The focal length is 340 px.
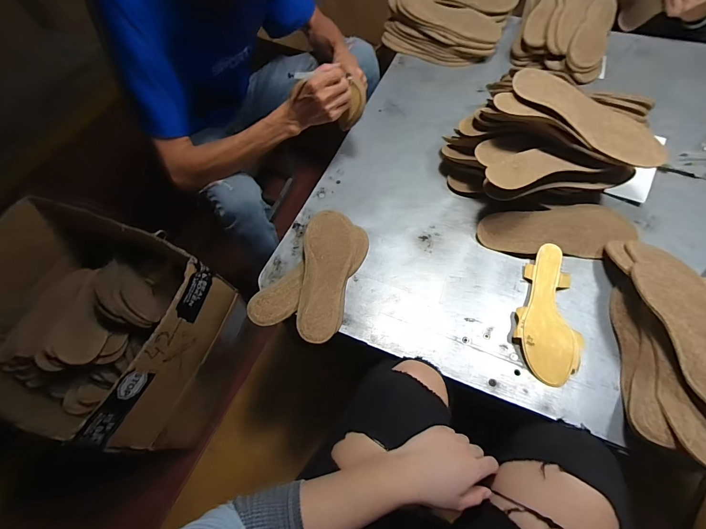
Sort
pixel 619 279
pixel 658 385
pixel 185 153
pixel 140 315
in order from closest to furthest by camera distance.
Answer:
pixel 658 385
pixel 619 279
pixel 185 153
pixel 140 315

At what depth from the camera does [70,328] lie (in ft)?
2.593

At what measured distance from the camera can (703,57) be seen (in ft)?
2.652

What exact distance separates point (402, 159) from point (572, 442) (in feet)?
1.876

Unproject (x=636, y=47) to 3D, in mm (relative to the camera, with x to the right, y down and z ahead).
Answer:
(733, -560, 874)

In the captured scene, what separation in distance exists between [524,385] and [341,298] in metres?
0.305

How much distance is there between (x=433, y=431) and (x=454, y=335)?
16.3 cm

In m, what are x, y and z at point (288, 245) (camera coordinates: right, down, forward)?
(-0.121, -0.036, 0.636)

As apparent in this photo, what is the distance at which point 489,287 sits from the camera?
1.884 feet

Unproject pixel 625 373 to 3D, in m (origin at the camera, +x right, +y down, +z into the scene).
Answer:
(0.397, 0.159, 0.493)

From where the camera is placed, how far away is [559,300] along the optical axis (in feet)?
1.828

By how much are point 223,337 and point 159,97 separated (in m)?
0.515

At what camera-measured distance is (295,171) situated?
4.237ft

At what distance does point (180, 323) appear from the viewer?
649mm

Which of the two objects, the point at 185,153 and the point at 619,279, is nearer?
the point at 619,279

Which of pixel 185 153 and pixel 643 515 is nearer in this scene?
pixel 185 153

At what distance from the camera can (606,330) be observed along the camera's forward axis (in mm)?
529

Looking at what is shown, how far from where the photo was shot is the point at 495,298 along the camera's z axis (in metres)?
0.565

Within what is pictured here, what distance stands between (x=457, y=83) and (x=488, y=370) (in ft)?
2.276

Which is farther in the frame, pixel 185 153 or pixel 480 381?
pixel 185 153

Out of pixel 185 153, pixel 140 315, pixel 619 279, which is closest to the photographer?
pixel 619 279

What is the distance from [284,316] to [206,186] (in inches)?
12.29

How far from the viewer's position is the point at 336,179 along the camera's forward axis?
0.711m
